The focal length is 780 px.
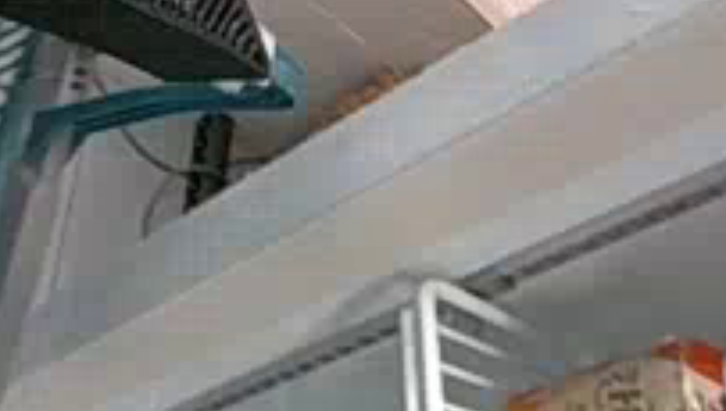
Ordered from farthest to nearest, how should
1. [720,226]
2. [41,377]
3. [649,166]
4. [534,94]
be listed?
[41,377]
[720,226]
[649,166]
[534,94]

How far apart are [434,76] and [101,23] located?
16.6 centimetres

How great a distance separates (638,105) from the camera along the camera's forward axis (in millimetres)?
255

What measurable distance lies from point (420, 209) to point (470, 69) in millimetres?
57

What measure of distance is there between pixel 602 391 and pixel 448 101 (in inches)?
4.86

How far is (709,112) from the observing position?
0.843 ft

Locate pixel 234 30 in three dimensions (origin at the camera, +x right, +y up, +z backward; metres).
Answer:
(-0.026, 0.037, -0.178)

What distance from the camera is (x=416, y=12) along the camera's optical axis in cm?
119.6

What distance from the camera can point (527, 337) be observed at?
377 millimetres

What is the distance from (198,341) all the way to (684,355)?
0.234m

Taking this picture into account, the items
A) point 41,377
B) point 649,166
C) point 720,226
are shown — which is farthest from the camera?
point 41,377

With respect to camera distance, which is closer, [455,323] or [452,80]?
[452,80]

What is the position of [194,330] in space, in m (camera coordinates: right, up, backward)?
(-0.076, -0.059, -0.388)

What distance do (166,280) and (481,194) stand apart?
0.505 ft

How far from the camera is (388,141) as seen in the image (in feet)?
0.984

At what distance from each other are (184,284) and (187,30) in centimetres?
21.2

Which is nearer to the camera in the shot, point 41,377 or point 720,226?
point 720,226

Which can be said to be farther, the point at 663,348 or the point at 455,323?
the point at 455,323

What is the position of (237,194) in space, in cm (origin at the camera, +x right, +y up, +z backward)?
(-5.2, 0.4, -35.9)

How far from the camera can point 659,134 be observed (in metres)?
0.267

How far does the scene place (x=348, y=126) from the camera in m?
0.326

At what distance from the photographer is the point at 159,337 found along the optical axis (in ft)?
1.296

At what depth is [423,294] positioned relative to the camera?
321 millimetres
